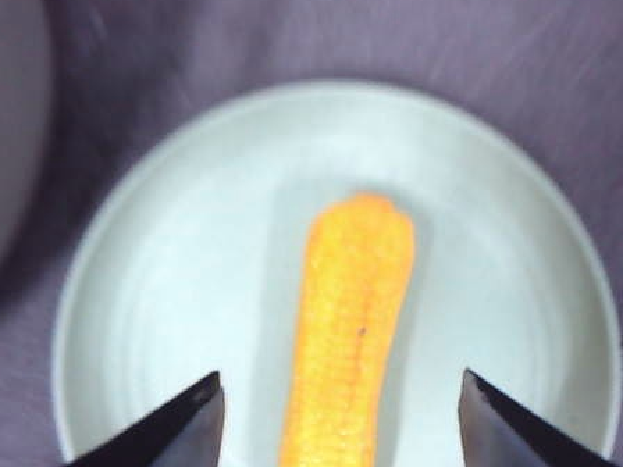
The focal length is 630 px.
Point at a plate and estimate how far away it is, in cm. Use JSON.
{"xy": [501, 256], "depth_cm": 24.7}
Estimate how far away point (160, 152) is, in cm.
23.1
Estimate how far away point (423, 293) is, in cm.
24.9
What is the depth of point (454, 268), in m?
0.249
